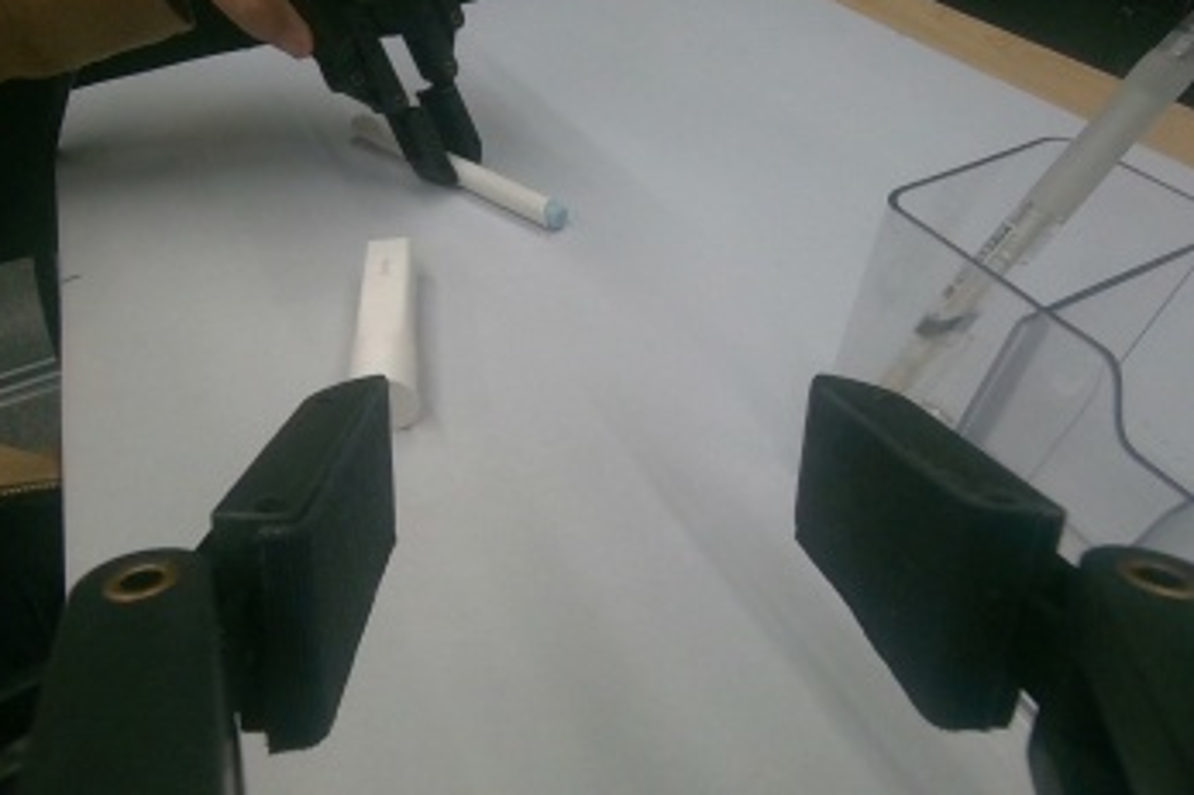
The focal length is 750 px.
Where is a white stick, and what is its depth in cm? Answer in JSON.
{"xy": [383, 342], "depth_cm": 26.6}
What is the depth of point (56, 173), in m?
0.392
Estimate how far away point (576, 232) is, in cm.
34.3
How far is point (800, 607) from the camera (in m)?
0.215
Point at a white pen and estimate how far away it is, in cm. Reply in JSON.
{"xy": [1171, 63], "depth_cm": 16.6}
